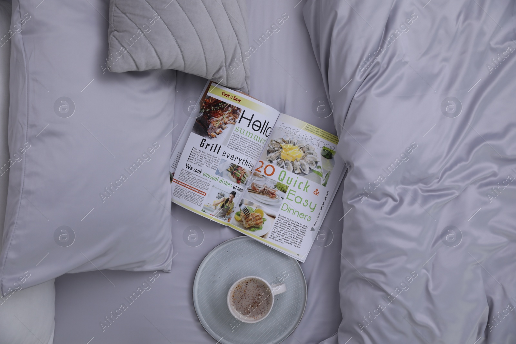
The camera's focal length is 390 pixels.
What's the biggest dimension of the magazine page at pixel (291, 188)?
about 274 mm
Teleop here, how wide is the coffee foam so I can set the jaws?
about 84 mm
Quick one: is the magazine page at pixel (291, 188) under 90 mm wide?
no
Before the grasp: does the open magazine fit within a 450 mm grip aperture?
yes
